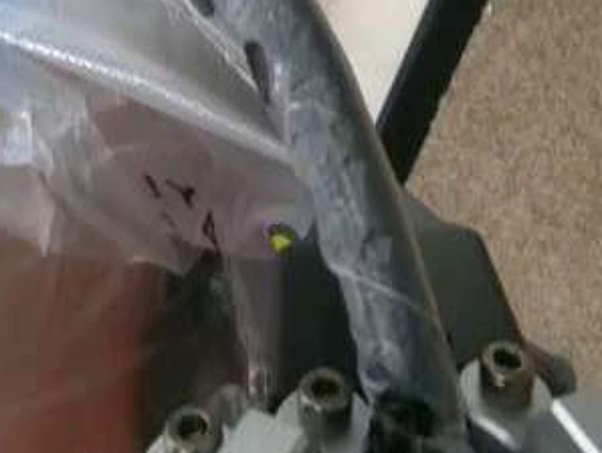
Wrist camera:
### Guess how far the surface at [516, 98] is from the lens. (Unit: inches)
19.3 inches

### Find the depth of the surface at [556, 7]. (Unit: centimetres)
47.0 centimetres

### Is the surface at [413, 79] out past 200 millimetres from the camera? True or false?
true

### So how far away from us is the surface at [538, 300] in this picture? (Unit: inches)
18.4 inches

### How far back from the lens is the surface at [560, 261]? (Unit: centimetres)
45.4 centimetres

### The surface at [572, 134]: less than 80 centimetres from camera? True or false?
true

